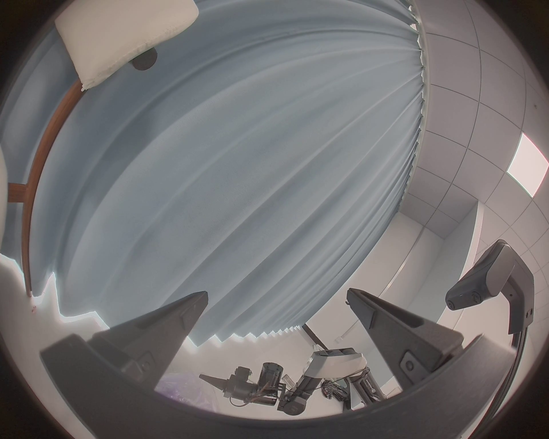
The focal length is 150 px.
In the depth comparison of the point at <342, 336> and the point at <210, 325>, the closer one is the point at <210, 325>.
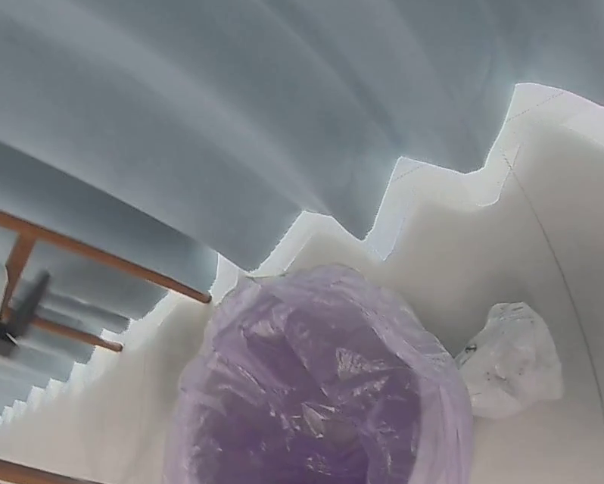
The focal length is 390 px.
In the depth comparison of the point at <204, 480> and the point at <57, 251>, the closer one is the point at <204, 480>.
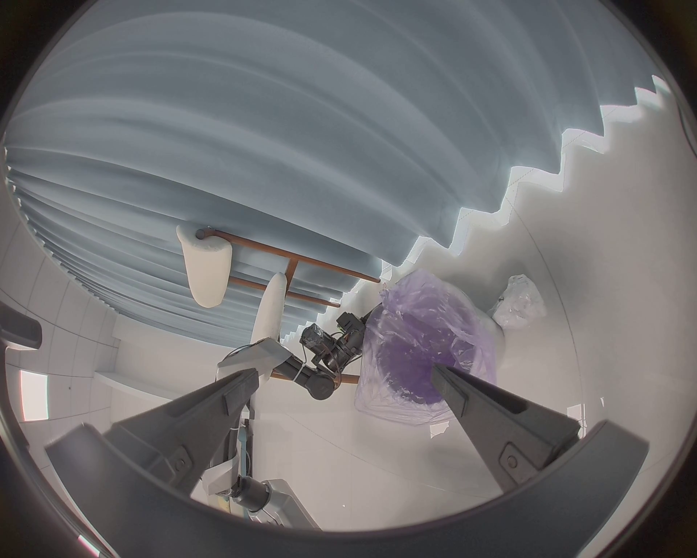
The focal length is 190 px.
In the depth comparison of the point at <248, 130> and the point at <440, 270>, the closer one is the point at <248, 130>.
